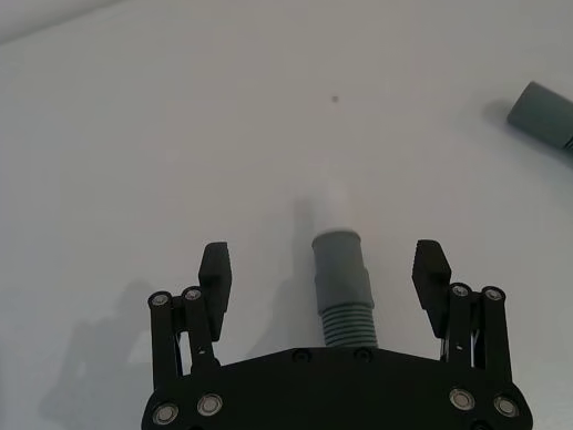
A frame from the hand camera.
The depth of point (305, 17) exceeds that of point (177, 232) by 11.3 cm.
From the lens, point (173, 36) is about 33.7 cm away.
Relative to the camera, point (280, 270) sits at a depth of 25.4 cm.
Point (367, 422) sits 9.6 cm from the camera.
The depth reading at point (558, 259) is 26.2 cm.
